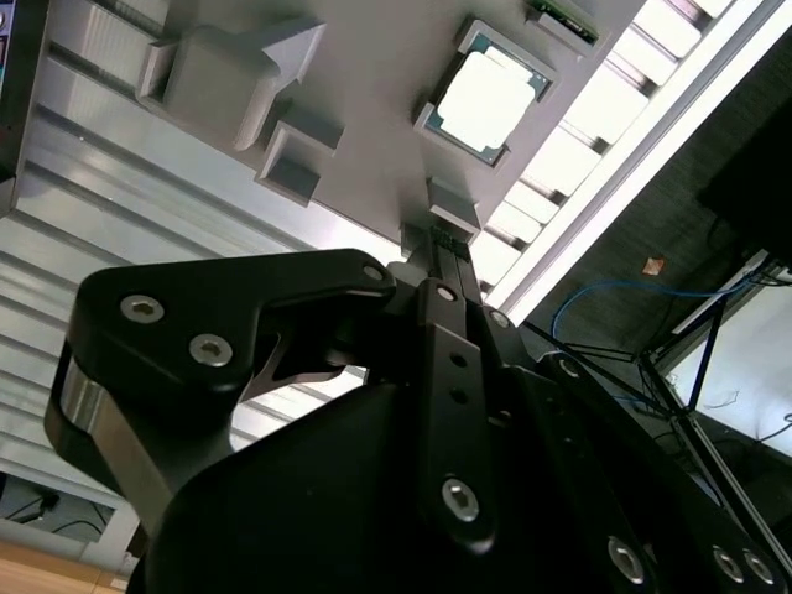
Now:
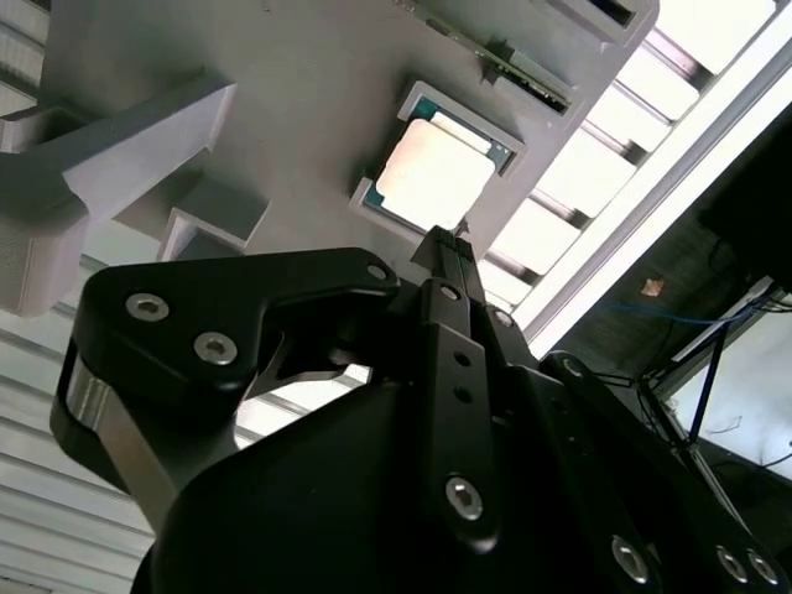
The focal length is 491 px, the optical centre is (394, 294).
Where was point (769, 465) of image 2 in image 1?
[764, 439]
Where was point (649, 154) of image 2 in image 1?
[659, 87]
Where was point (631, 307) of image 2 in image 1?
[633, 284]
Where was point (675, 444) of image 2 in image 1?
[675, 413]
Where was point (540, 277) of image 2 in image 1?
[566, 198]
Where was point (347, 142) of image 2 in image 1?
[413, 75]
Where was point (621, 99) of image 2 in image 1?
[638, 39]
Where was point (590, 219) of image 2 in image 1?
[609, 146]
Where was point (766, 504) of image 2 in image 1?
[761, 479]
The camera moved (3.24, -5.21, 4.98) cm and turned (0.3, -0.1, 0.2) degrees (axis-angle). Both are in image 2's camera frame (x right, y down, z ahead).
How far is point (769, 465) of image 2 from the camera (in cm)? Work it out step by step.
Same point in image 1: (764, 439)
Lens distortion: small
Corrected for the turn = (764, 439) rotated by (-0.3, 0.1, -0.2) degrees = (766, 441)
Disparity in y = 441 - 465 = -24 px
Pixels from centre = 441 - 294 = 147 px
Depth = (focal length * move down - pixels from centre * move ahead) / disparity = (491 * (-5.21) - 147 * 4.98) / (-24) = (-2558.11 - 732.06) / (-24) = -3290.17 / (-24) = 137.1 cm
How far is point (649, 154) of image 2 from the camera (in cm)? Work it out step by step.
Same point in image 1: (659, 87)
Lens distortion: small
Corrected for the turn = (659, 87) rotated by (-0.3, 0.1, -0.2) degrees = (659, 89)
Disparity in y = 89 - 154 = -65 px
Pixels from centre = 89 - 294 = -205 px
Depth = (focal length * move down - pixels from centre * move ahead) / disparity = (491 * (-5.21) - (-205) * 4.98) / (-65) = (-2558.11 - (-1020.9)) / (-65) = -1537.21 / (-65) = 23.6 cm
